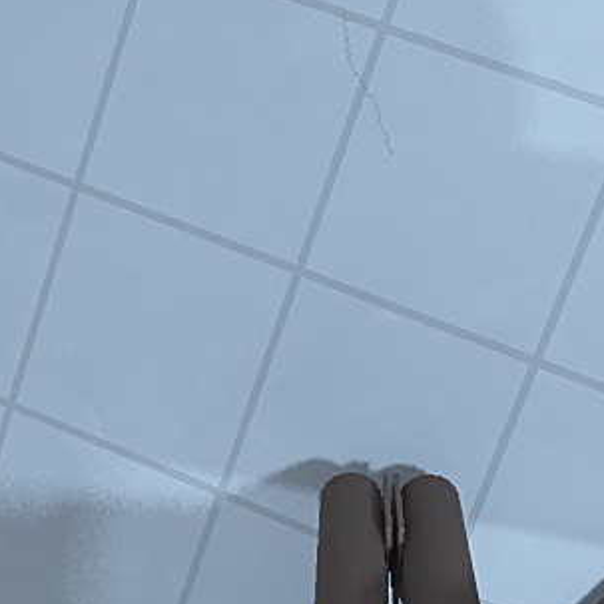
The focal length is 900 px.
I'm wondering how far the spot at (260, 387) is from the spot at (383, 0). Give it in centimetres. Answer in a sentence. In the real scene, the spot at (383, 0) and the spot at (260, 387) are separated by 7.6 cm, point to point.
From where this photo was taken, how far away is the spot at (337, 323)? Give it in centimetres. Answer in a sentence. Seen from the camera, the spot at (337, 323) lies at a depth of 17.1 cm.
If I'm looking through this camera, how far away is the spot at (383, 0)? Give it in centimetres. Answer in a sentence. The photo places the spot at (383, 0) at a depth of 16.3 cm.
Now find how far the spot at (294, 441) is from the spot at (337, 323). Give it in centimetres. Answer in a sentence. Going straight from the spot at (337, 323) to the spot at (294, 441) covers 2.5 cm.
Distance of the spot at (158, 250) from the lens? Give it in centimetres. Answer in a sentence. From the lens, the spot at (158, 250) is about 17.8 cm away.
